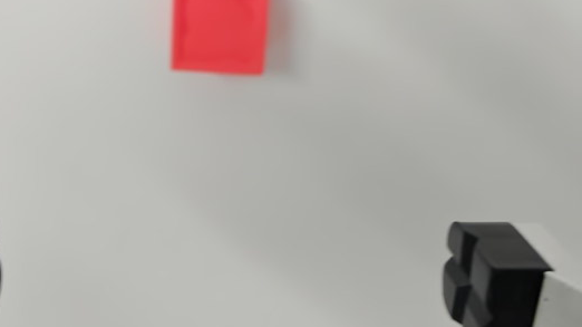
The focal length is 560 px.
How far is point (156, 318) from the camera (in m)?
0.43
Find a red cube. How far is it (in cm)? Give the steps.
Pixel: (219, 8)
Edge pixels: (174, 20), (266, 25)
Span in the image = √((266 - 174)² + (25 - 20)²) = 92 px
Actual span ≈ 5.3 cm
Distance from the camera = focal length · actual span / span in the image = 560 · 5.3 / 92 = 32.3 cm
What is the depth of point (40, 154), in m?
0.40
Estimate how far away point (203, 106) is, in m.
0.39
